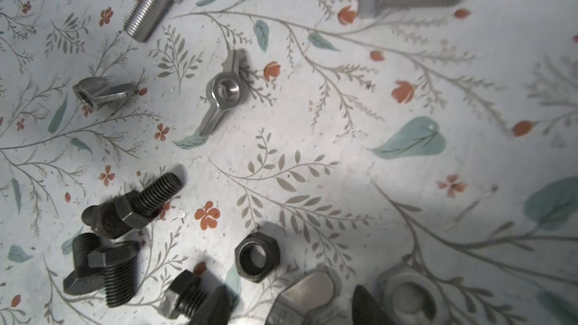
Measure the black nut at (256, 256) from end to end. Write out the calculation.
Real span ≈ 2.1 cm
Opposite edges: (242, 240), (271, 272)
Span in pixels = √((271 - 242)² + (272 - 240)²) = 43 px
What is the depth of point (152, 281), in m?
0.14
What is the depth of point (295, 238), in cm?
12.1
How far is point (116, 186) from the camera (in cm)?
16.3
